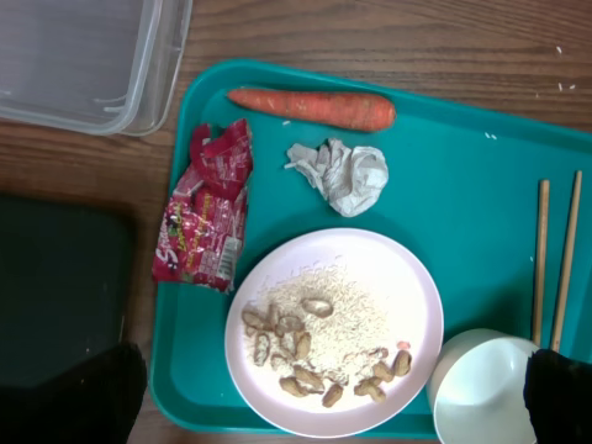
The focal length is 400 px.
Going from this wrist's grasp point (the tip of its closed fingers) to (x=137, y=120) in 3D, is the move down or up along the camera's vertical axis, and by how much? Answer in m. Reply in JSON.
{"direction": "up", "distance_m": 0.091}

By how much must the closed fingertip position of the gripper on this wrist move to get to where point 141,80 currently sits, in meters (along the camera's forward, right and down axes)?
(0.121, -0.088, -0.107)

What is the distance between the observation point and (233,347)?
33.7 cm

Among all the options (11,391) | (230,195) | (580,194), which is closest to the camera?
(230,195)

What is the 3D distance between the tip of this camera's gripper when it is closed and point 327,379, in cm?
27.6

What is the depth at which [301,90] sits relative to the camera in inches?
12.45

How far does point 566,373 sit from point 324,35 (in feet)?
1.009

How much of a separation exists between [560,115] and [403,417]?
319 millimetres

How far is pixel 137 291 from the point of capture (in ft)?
1.103

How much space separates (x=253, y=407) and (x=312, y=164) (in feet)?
0.673

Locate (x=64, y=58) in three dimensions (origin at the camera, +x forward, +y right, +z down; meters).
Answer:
(0.309, -0.168, -0.120)

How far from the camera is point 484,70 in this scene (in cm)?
33.6

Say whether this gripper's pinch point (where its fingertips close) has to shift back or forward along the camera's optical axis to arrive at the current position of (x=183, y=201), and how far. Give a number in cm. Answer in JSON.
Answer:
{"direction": "forward", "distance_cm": 21.2}

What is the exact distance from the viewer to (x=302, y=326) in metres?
0.334

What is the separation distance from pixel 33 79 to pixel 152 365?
9.14 inches

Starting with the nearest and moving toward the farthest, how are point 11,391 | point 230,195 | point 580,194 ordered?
point 230,195, point 11,391, point 580,194

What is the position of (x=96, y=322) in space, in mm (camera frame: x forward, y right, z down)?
(326, -154, 78)

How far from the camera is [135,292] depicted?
0.336m

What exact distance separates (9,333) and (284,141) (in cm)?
25.5

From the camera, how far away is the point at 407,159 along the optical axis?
1.110 ft

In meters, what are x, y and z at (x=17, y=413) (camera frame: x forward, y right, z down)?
(0.065, -0.042, 0.029)

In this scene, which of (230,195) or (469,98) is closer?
(230,195)

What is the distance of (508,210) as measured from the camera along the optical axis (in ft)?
1.157

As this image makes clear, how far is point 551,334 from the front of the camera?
0.373 m

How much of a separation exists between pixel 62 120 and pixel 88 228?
11.8 centimetres

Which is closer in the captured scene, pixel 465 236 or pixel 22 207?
pixel 22 207
